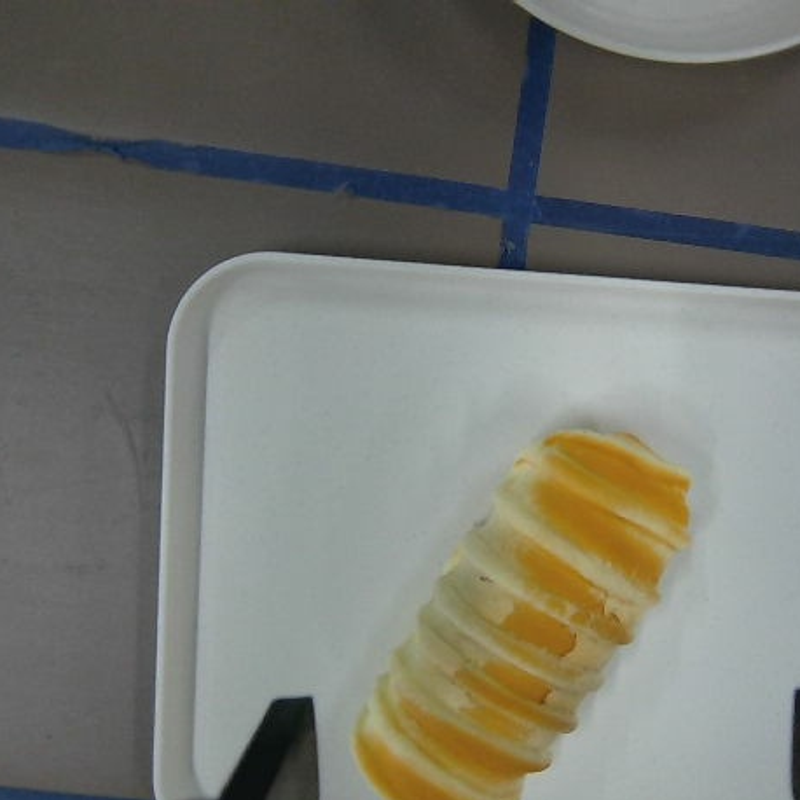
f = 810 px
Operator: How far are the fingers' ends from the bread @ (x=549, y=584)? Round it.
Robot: approximately 0.10 metres
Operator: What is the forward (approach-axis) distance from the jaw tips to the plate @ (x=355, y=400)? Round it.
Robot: approximately 0.14 metres
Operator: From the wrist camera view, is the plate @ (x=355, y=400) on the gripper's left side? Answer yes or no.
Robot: yes
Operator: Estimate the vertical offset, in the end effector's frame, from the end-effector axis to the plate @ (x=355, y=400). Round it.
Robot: up by 0.05 metres
